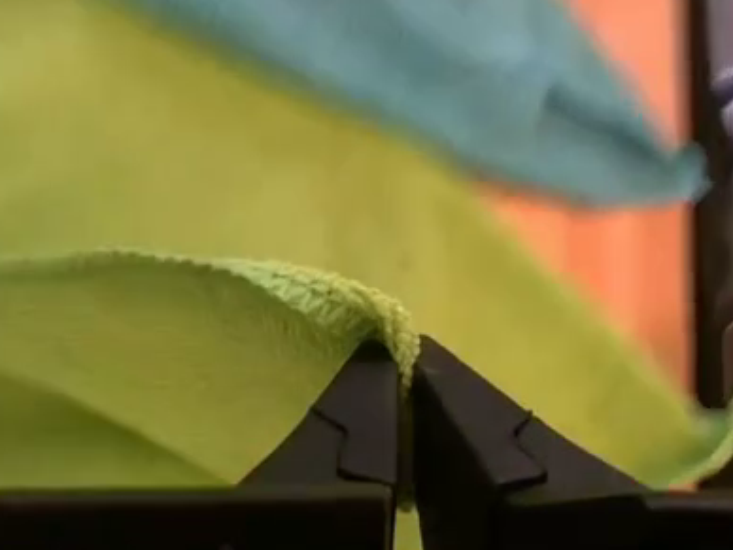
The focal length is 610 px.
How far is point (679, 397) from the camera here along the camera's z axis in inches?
10.15

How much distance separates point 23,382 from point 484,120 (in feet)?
0.620

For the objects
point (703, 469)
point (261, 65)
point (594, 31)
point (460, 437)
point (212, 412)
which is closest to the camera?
point (460, 437)

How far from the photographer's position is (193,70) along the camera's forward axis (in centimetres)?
18.3

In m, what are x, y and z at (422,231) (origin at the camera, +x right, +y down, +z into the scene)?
(0.020, -0.016, 0.223)

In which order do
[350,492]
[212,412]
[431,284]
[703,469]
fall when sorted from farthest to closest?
1. [703,469]
2. [431,284]
3. [212,412]
4. [350,492]

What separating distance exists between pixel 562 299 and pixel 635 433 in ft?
0.201

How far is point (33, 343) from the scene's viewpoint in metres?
0.144

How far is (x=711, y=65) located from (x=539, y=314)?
220 millimetres

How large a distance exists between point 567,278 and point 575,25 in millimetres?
124

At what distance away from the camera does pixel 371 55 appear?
8.67 inches

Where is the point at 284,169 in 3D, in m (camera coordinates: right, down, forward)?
(-0.027, -0.034, 0.195)

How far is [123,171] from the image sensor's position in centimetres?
16.8

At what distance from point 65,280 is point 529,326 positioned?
16.5 cm

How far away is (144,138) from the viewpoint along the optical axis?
0.565 ft

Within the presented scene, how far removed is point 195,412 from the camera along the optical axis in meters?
0.153

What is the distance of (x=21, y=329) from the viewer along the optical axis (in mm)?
143

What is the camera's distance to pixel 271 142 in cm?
19.4

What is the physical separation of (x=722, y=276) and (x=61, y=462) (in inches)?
12.48

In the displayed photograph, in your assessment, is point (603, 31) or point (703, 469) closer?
point (703, 469)

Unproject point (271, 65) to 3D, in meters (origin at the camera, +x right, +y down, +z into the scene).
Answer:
(-0.031, -0.069, 0.197)

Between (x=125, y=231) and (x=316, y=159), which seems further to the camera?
(x=316, y=159)
